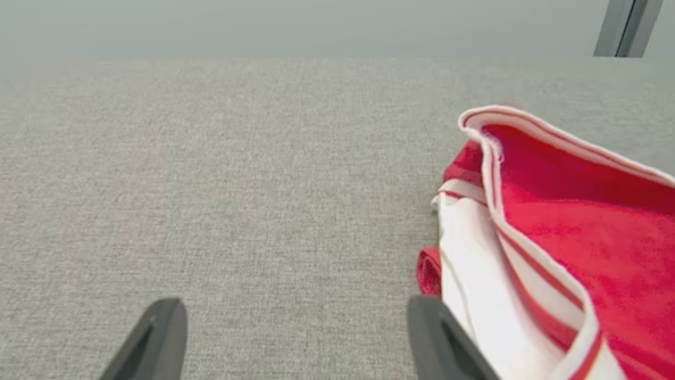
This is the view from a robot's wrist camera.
Give me the range from the camera to the spot at column 493, row 295.
=> Somewhere near 18.1 centimeters.
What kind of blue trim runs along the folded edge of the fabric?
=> The trim along the folded edge isn't blue; it is mainly white.
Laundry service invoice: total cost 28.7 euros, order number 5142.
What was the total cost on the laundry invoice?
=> 28.7 euros
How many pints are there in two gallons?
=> There are 16 pints in two gallons.
Relative to the camera, is the point at column 346, row 237 nearer than the point at column 351, row 156?
=> yes
What's the spatial distance between the spot at column 493, row 295 and the point at column 163, row 117?
=> 24.1 centimeters or so.
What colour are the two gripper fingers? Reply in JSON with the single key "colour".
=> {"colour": "grey"}
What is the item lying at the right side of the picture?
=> A folded piece of cloth, probably clothing
